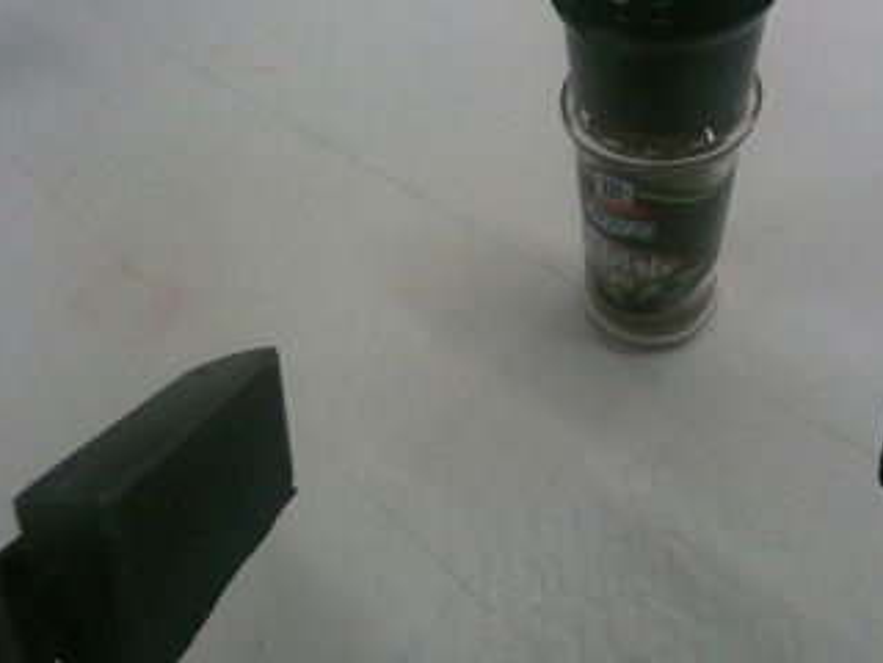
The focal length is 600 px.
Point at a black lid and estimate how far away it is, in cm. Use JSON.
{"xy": [660, 51], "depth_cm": 10.1}
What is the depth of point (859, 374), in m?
0.173
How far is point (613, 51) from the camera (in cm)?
10.4
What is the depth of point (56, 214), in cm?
25.7
